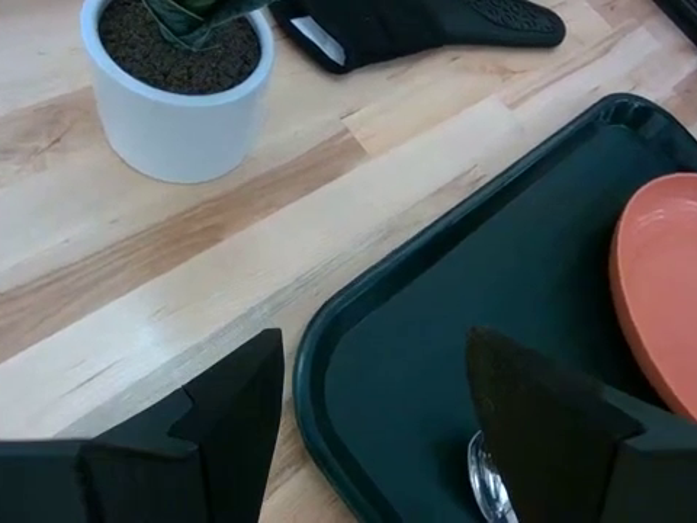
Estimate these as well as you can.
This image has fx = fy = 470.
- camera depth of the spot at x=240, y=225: 29 cm.
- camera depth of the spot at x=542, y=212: 38 cm.
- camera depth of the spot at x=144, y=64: 23 cm.
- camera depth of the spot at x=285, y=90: 34 cm.
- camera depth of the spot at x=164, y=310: 26 cm.
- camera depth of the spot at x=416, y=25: 39 cm.
